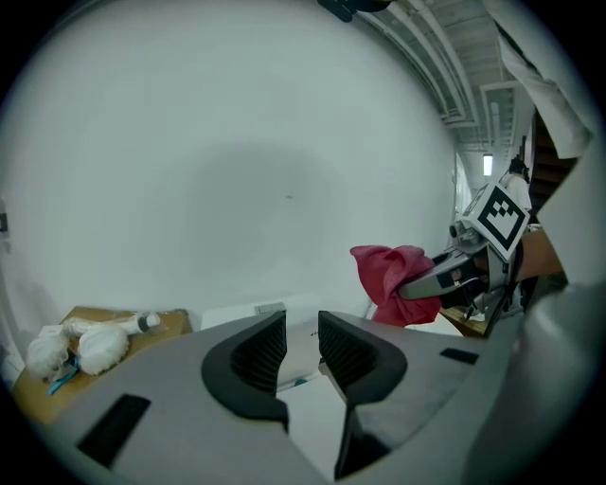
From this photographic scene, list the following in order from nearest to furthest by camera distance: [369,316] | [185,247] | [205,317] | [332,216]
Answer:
[205,317]
[185,247]
[332,216]
[369,316]

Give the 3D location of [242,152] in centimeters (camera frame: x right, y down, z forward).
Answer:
(-18.9, -28.6, 39.0)

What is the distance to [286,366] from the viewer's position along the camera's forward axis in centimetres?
37.5

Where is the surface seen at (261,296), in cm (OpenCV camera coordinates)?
(-15.8, 20.9, 52.4)

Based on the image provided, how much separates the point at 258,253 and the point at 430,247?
1.667 meters

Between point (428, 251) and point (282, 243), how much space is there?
1550 mm

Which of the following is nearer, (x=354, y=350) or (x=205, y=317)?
(x=354, y=350)

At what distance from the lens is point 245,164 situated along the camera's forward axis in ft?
1.322

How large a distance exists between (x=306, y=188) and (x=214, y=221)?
0.334 metres

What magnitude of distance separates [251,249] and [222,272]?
129mm

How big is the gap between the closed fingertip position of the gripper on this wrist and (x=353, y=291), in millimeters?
740

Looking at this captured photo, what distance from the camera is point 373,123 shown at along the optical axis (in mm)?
574

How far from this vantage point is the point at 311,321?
1.207 ft

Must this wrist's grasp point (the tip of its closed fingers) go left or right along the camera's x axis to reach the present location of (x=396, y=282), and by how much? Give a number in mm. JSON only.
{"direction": "right", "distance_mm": 116}

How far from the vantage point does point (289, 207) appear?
496 mm

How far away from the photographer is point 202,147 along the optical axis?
0.333 m

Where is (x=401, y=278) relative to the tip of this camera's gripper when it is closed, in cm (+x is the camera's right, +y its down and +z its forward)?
(12.2, -0.7, 5.2)

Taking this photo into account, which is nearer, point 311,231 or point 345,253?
point 311,231

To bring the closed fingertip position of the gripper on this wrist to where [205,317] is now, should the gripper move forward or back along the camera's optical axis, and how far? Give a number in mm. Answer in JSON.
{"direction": "forward", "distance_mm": 213}

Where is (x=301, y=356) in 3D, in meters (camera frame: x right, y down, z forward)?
(-0.003, 0.373, 0.393)

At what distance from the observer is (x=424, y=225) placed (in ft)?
3.373

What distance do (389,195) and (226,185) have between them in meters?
0.805

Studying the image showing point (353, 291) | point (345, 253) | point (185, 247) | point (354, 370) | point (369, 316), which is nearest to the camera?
point (354, 370)

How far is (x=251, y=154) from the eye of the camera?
0.402 m

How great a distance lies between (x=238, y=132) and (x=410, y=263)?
1.810 ft

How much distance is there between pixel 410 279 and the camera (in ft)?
0.547

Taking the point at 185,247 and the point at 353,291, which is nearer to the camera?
the point at 185,247
